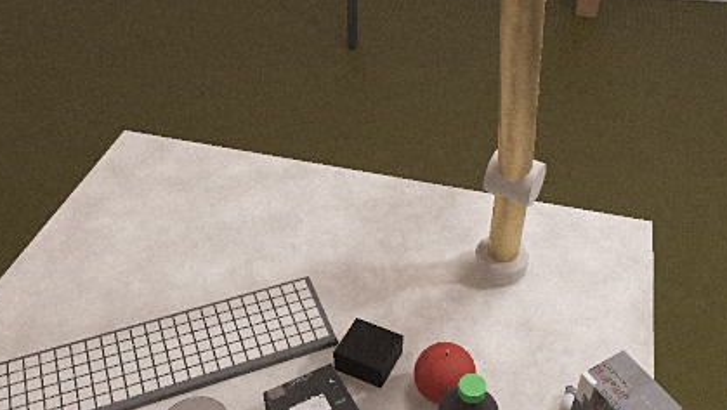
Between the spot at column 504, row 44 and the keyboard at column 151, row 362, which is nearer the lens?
spot at column 504, row 44
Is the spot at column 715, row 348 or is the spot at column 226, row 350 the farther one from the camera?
spot at column 715, row 348
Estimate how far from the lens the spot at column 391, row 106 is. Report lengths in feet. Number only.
9.6
